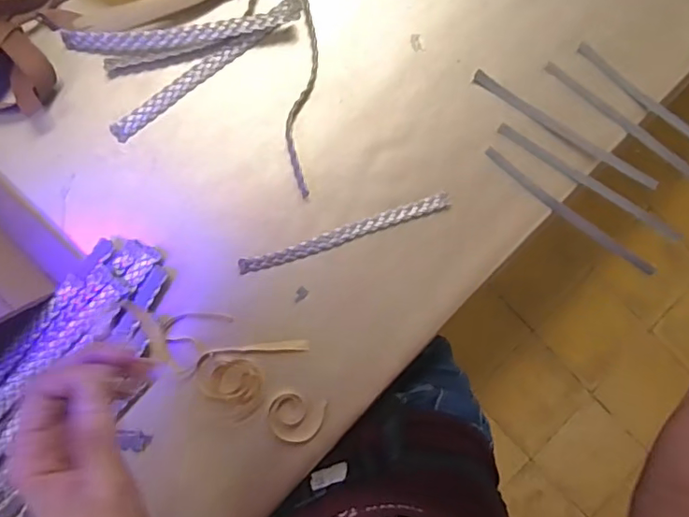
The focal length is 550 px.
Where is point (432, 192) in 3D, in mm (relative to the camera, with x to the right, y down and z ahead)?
(70, -53, 444)

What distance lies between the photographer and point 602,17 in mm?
470

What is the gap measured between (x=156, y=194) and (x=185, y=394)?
0.15 m

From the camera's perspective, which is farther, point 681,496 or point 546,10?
point 546,10

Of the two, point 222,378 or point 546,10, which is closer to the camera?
point 222,378

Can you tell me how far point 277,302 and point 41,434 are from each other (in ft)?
0.65

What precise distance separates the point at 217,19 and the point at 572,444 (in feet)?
3.74

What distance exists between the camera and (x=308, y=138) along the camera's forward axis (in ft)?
1.40

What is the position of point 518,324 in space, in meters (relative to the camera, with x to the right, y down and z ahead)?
(0.365, 0.140, 1.172)

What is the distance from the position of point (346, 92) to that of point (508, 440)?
978 millimetres

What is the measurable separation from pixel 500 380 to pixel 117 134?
3.241 feet

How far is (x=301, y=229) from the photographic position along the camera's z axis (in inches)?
16.98

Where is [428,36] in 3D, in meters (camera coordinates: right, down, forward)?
(0.067, -0.176, 0.447)

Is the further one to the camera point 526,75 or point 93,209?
point 526,75

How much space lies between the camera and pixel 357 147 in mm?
436

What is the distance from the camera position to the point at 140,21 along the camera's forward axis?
1.331ft

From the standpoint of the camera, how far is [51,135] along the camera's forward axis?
15.78 inches

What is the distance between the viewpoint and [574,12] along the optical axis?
1.527 ft

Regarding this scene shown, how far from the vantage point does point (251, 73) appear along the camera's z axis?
423 mm

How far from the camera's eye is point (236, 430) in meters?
0.42

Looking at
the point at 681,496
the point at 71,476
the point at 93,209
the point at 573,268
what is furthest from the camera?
the point at 573,268

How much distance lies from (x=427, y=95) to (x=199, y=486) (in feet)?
1.16

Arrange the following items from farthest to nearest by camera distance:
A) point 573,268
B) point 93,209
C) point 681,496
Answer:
point 573,268, point 93,209, point 681,496
